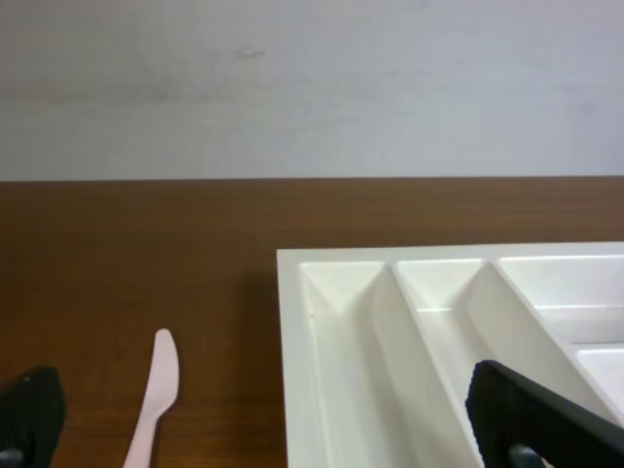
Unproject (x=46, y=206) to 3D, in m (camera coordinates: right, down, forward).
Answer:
(-0.343, -0.036, 0.522)

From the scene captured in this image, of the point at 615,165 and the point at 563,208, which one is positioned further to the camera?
the point at 615,165

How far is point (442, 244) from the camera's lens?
0.474 meters

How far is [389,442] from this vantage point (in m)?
0.274

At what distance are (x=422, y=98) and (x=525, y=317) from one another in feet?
1.169

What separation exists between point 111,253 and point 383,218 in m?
0.310

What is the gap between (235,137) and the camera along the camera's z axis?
22.92 inches

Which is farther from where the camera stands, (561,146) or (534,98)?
(561,146)

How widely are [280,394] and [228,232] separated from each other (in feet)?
0.757

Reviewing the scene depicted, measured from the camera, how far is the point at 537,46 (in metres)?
0.562

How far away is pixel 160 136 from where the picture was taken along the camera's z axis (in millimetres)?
571

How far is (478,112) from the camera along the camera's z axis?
0.597 meters

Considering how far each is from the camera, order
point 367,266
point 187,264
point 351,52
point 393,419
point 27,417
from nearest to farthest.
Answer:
1. point 27,417
2. point 393,419
3. point 367,266
4. point 187,264
5. point 351,52

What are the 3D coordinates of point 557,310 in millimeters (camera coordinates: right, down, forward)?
(210, 66, 390)

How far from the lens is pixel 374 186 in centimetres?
60.2

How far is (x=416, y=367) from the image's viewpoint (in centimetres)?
28.4

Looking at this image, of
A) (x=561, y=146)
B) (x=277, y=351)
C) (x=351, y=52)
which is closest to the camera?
(x=277, y=351)

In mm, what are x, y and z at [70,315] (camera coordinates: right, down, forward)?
(-208, 70, 349)

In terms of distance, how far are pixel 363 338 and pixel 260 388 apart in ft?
0.322

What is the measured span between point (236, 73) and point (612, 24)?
46.5 centimetres

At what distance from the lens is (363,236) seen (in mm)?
482

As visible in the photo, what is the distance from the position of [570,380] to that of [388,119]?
1.336 feet

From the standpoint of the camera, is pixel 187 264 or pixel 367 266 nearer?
pixel 367 266
